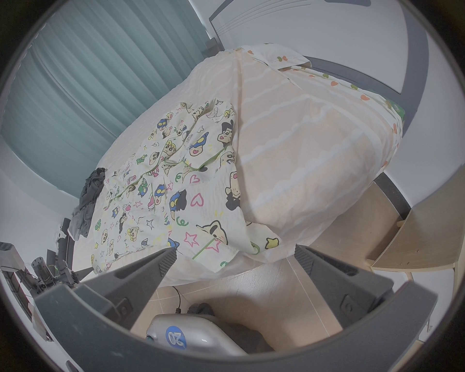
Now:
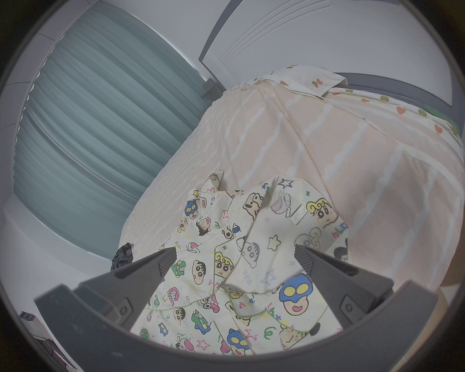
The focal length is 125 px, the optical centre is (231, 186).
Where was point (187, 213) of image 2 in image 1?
[158, 126]
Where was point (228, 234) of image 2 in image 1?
[179, 132]
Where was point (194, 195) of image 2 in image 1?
[167, 116]
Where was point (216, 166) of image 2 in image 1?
[190, 101]
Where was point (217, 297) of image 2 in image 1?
[159, 167]
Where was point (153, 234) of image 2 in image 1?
[127, 153]
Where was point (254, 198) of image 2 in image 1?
[199, 109]
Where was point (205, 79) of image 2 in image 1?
[210, 37]
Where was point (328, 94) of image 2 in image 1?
[290, 69]
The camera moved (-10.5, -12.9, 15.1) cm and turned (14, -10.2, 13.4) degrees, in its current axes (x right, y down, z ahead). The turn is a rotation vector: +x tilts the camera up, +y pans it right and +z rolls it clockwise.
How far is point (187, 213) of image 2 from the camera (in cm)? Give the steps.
Same point in image 1: (158, 126)
Lens distortion: too large to triangulate
Depth by eye ≈ 33.1 cm
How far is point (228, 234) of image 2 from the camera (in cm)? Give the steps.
Same point in image 1: (179, 132)
Lens distortion: too large to triangulate
Depth by eye ≈ 23.4 cm
